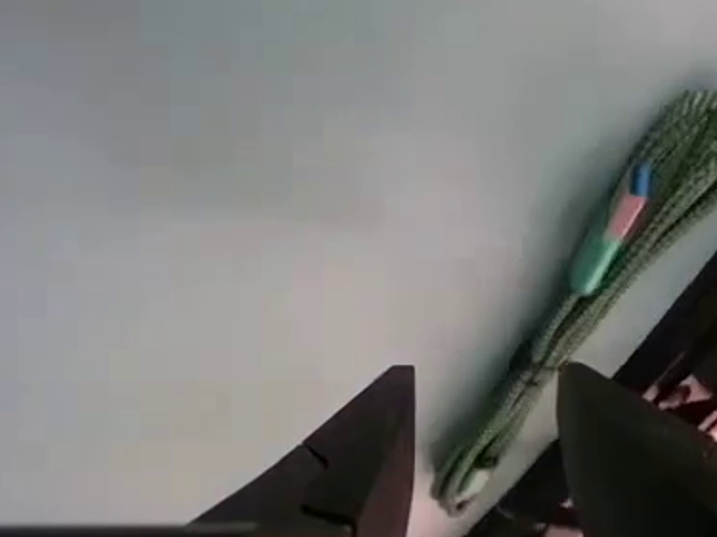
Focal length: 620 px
Question: What depth does the camera see the table located at (x=178, y=239) at, in cm? No need to be exact. Answer in a sentence.
Answer: That's 13 cm.

Question: Please report the distance between the lens and the spot at (x=507, y=402). [cm] No need to be exact. Tell me briefly.
Answer: Around 20 cm.

Question: how far away is the spot at (x=473, y=394) from the camera in this shot
[cm] No need to be exact. Answer in a sentence.
Answer: The depth is 20 cm.

Question: depth from camera for the spot at (x=643, y=274)
[cm] No need to be exact. Tell me briefly.
Answer: Close to 17 cm.

Question: Judging from the image, how far is the table located at (x=178, y=239) from the spot at (x=643, y=274), in cm? No need to be exact. Tell me briefly.
Answer: Somewhere around 13 cm.

